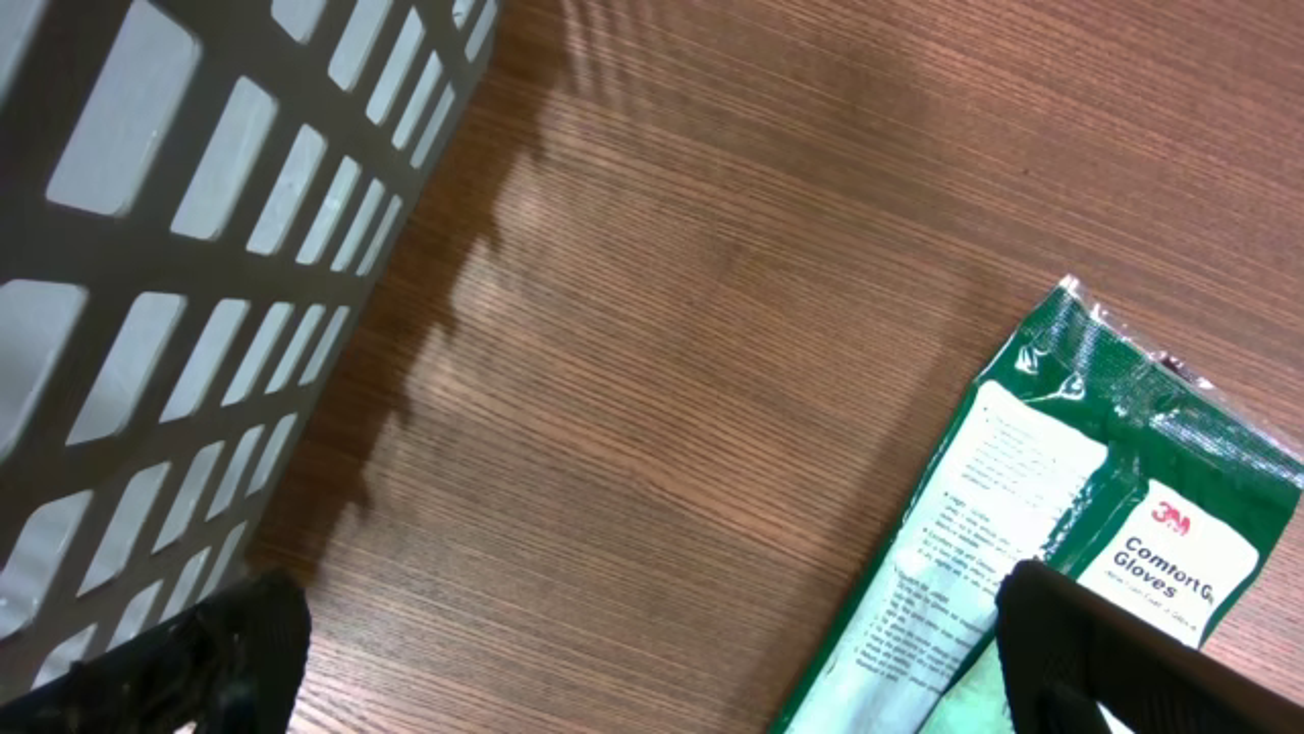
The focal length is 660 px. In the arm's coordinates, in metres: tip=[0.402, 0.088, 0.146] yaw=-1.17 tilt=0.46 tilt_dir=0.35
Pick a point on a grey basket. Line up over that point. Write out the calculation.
Grey basket: at (229, 129)
Spot straight below the gripper: (639, 459)
Gap right in the picture: about -0.067 m
Gap up in the picture: about 0.071 m
Picture right, in the arm's axes = (cos(yaw), sin(yaw)) = (cos(-1.17), sin(-1.17)) = (0.390, -0.921)
Picture up, in the arm's axes = (-sin(yaw), cos(yaw)) = (0.921, 0.390)
Move = gap right * picture right + gap up * picture up = -0.067 * (0.390, -0.921) + 0.071 * (0.921, 0.390) = (0.039, 0.089) m
Target = tip + move = (0.402, 0.088) + (0.039, 0.089) = (0.441, 0.177) m
Distance to move = sqrt(0.039^2 + 0.089^2) = 0.097 m
Lined up before moving (within 0.02 m)? 0.097 >= 0.02, so no
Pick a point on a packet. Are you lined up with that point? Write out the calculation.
Packet: at (1103, 476)
Spot straight below the gripper: (639, 459)
Gap right in the picture: about 0.171 m
Gap up in the picture: about -0.003 m
Picture right, in the arm's axes = (cos(yaw), sin(yaw)) = (cos(-1.17), sin(-1.17)) = (0.390, -0.921)
Picture up, in the arm's axes = (-sin(yaw), cos(yaw)) = (0.921, 0.390)
Move = gap right * picture right + gap up * picture up = 0.171 * (0.390, -0.921) + (-0.003) * (0.921, 0.390) = (0.064, -0.159) m
Target = tip + move = (0.402, 0.088) + (0.064, -0.159) = (0.466, -0.071) m
Distance to move = sqrt(0.064^2 + (-0.159)^2) = 0.171 m
Lined up (within 0.02 m)? 0.171 >= 0.02, so no
